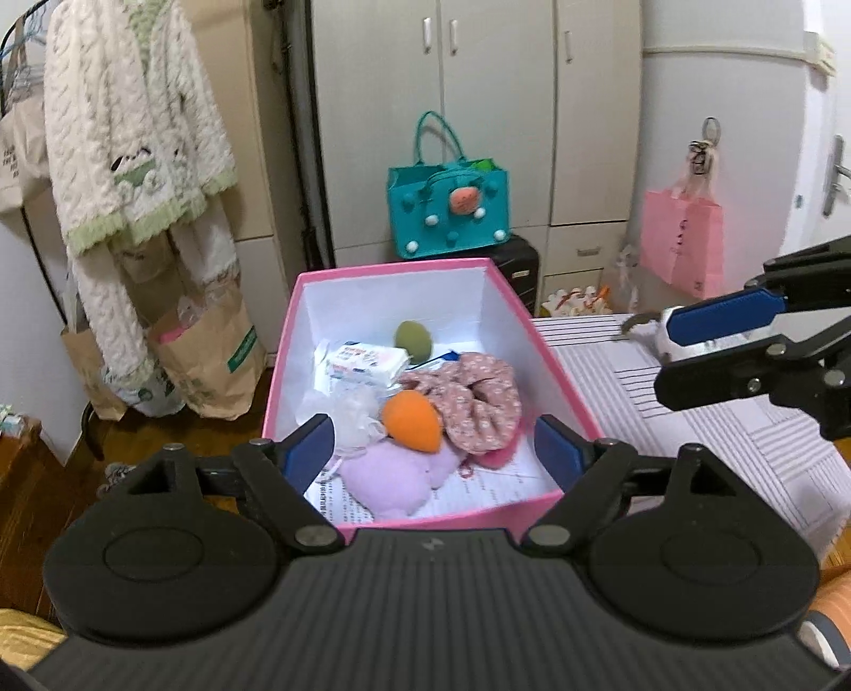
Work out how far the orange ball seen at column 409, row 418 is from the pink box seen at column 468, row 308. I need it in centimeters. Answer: About 19.0 centimeters
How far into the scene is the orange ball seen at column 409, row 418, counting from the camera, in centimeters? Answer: About 28.7 centimeters
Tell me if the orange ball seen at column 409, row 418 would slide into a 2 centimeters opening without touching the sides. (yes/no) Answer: No
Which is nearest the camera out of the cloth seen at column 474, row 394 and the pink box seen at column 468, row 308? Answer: The cloth
